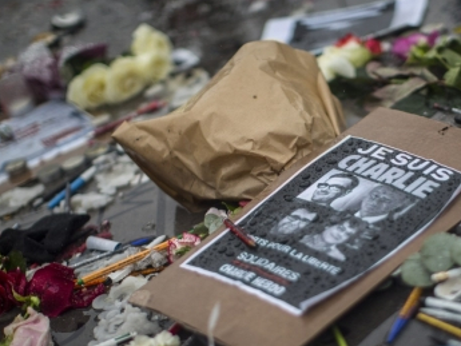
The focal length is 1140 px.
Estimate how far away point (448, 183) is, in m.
1.31
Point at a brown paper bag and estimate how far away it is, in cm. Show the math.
Pixel: (238, 127)
Endpoints: (147, 173), (326, 84)
Apparent span = √((326 - 147)² + (173 - 84)²) = 200 px
Real span ≈ 25.2 cm
Distance from the camera = focal length × real span / apparent span = 1140 × 25.2 / 200 = 143.6 cm
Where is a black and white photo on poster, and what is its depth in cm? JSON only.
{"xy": [332, 222], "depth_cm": 129.5}
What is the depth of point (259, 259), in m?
1.27
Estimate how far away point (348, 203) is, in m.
1.31
